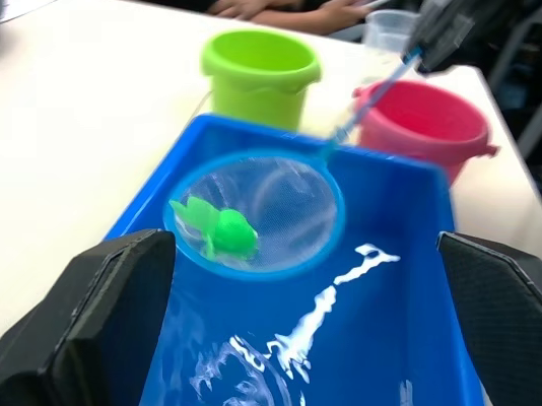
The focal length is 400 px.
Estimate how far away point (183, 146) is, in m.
0.243
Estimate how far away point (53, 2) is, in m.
0.642
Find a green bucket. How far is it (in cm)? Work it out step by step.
Location: (261, 73)
Edges: (200, 62), (308, 87)
Apparent span = sqrt((308 - 200)^2 + (87 - 62)^2) = 111 px
True span: about 9.5 cm
Depth = focal length * true span / apparent span = 400 * 9.5 / 111 = 34.2 cm
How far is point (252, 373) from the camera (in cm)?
21.3
